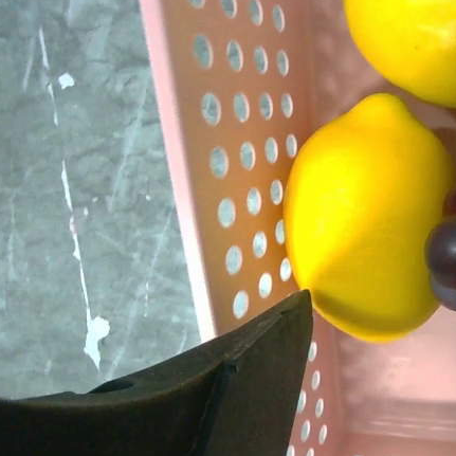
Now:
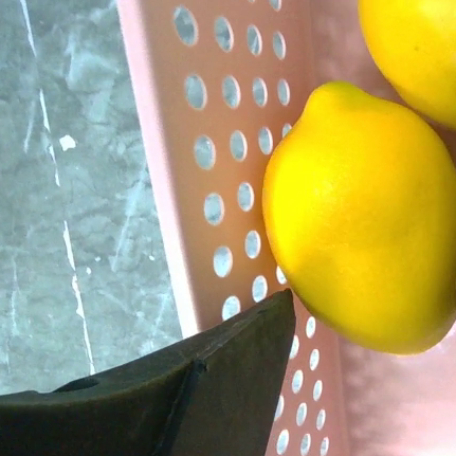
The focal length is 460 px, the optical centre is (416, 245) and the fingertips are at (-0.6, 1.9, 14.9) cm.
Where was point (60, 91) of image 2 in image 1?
[59, 28]
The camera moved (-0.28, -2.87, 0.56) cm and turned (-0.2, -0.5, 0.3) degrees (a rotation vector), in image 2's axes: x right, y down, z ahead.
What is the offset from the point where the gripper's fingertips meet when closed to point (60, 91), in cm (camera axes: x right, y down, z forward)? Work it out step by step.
Same point in image 1: (59, 28)
Lens distortion: small
Without the rotation = (59, 28) rotated by (0.2, 0.5, -0.3) degrees = (64, 29)
Disparity in y = 29 - 91 = -62 px
Pixels from centre = 29 - 245 = -216 px
Depth = (focal length * move down - pixels from centre * move ahead) / disparity = (460 * (-2.87) - (-216) * 0.56) / (-62) = (-1320.2 - (-120.96)) / (-62) = -1199.24 / (-62) = 19.3 cm
Right of the camera: about -15.1 cm
Down from the camera: about -6.6 cm
From the fingertips = (right, down, depth) - fingertips = (-15.1, -6.6, 19.3) - (-0.6, 1.9, 14.9) = (-14.5, -8.5, 4.4) cm
Would the fingertips close on that exact spot? no
